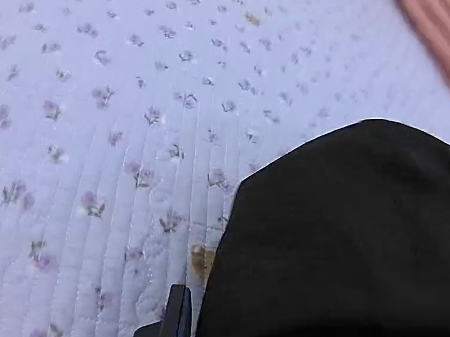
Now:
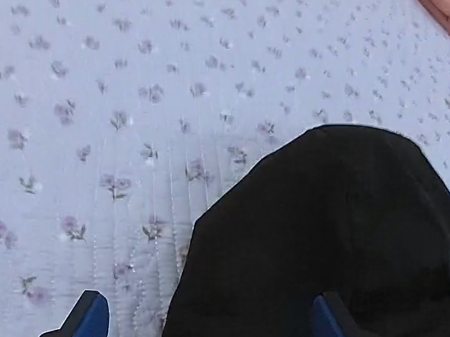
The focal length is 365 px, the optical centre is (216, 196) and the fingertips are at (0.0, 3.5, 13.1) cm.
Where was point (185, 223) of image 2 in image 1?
[200, 223]
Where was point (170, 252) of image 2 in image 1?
[182, 248]
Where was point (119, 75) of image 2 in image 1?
[158, 76]
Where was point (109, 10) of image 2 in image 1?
[157, 16]
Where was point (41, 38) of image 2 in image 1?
[89, 25]
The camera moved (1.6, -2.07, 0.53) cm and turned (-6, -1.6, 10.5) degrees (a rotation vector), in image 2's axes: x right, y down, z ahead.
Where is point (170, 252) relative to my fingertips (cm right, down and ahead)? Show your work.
Same point in image 1: (182, 248)
Lens distortion: small
Without the rotation = (182, 248) rotated by (6, 1.6, -10.5) degrees = (199, 214)
Disparity in y = 214 - 252 = -38 px
Pixels from centre = 214 - 196 = 18 px
Depth = (focal length * move down - pixels from centre * move ahead) / disparity = (365 * (-2.07) - 18 * 0.53) / (-38) = (-755.55 - 9.54) / (-38) = -765.09 / (-38) = 20.1 cm
Right of the camera = (x - centre x) * depth / focal length = (170 - 216) * 20.1 / 365 = -2.5 cm
Down from the camera = (y - centre y) * depth / focal length = (252 - 196) * 20.1 / 365 = 3.1 cm
From the fingertips = (right, down, depth) - fingertips = (-2.5, 3.1, 20.1) - (0.0, 3.5, 13.1) = (-2.5, -0.4, 7.0) cm
Between the fingers? no
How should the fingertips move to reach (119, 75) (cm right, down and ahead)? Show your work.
Same point in image 1: (158, 76)
Lens distortion: too large to triangulate
Depth by eye: about 25.0 cm
Right of the camera: about -7.1 cm
Down from the camera: about -8.8 cm
From the fingertips = (right, down, depth) - fingertips = (-7.1, -8.8, 25.0) - (0.0, 3.5, 13.1) = (-7.1, -12.3, 11.9) cm
Between the fingers? no
